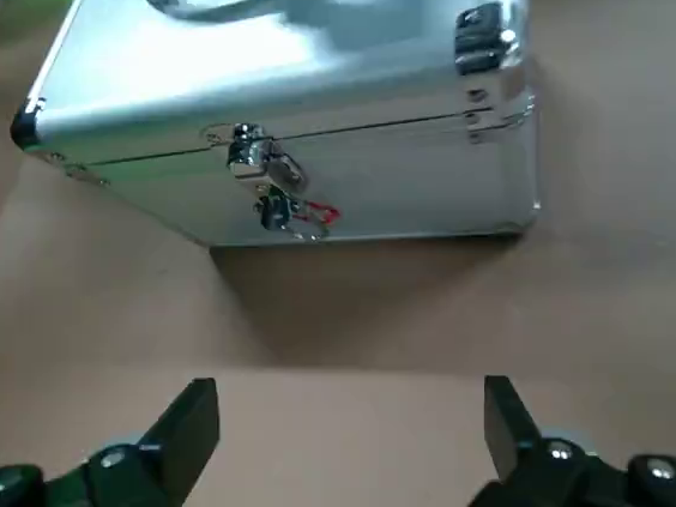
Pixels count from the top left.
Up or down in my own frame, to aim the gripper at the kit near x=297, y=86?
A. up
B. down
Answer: A
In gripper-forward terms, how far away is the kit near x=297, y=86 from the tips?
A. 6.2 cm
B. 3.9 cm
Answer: B
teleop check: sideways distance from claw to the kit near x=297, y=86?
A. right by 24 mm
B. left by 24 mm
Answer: B
